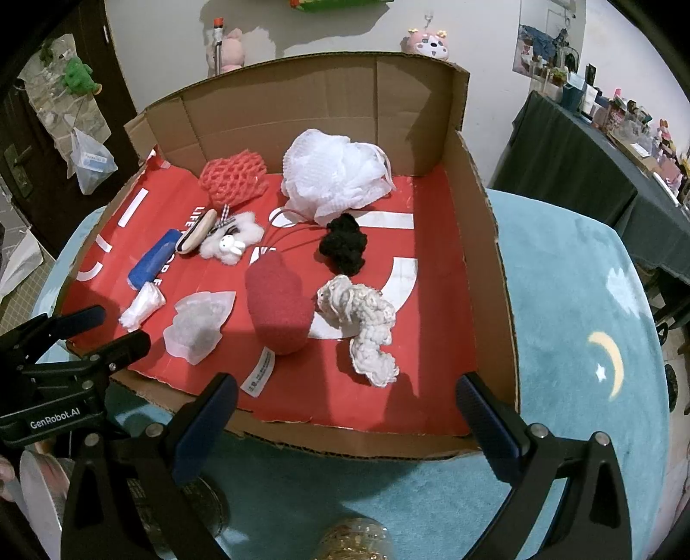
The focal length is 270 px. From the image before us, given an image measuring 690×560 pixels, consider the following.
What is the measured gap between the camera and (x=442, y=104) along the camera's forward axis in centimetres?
18.2

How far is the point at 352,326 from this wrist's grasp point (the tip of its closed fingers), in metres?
0.04

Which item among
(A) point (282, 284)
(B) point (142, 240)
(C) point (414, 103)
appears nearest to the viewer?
(A) point (282, 284)

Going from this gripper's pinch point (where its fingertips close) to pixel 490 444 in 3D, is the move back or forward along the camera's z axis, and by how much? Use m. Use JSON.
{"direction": "back", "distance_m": 0.058}

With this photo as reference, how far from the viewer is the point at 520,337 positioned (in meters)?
0.17

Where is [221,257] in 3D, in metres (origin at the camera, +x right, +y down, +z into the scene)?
(-0.106, -0.035, 0.205)

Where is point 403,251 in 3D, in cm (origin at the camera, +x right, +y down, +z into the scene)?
(4.7, -3.9, 21.3)

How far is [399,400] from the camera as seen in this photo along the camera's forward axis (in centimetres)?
15.2

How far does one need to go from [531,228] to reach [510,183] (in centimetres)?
92.6

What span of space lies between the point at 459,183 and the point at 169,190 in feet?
1.06

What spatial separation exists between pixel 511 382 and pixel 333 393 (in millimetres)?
105

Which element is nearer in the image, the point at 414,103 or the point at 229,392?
the point at 229,392

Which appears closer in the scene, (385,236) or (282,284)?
(282,284)

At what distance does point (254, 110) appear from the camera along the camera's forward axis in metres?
0.21

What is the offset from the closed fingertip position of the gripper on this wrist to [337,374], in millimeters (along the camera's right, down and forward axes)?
(-6, 12, 34)

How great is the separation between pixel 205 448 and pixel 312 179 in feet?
0.63

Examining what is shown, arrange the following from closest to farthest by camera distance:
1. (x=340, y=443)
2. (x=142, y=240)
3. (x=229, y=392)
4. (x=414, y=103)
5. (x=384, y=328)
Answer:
(x=229, y=392) < (x=340, y=443) < (x=384, y=328) < (x=414, y=103) < (x=142, y=240)

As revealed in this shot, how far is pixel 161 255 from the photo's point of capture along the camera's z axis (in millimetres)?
215

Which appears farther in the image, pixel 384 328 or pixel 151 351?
pixel 151 351

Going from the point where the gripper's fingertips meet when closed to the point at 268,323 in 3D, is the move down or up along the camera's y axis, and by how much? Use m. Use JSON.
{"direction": "up", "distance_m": 0.021}

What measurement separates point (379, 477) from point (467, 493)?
5.9cm

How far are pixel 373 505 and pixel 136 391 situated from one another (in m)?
0.16

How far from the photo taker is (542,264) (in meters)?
0.20

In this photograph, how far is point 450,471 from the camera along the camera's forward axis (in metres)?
0.13

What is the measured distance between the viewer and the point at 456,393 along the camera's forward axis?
103 mm

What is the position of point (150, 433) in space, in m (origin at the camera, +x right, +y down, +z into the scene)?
(-0.060, 0.042, 0.057)

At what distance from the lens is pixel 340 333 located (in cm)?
17.6
